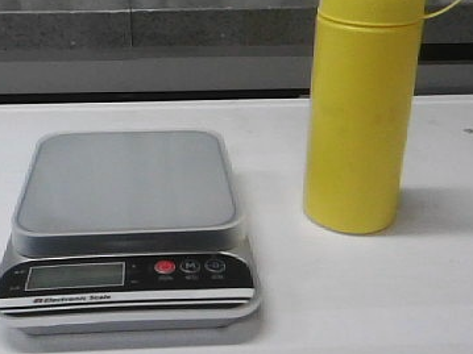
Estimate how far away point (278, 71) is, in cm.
67.2
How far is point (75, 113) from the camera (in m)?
0.631
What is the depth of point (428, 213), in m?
0.455
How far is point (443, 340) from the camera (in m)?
0.339
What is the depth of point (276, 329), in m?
0.349
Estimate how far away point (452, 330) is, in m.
0.344
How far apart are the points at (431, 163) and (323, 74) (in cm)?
17.4
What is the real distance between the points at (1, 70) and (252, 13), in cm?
25.9
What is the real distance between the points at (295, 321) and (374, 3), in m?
0.187
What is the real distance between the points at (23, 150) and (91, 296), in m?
0.242
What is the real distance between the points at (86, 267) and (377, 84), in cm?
20.5
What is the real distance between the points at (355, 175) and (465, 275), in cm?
8.8
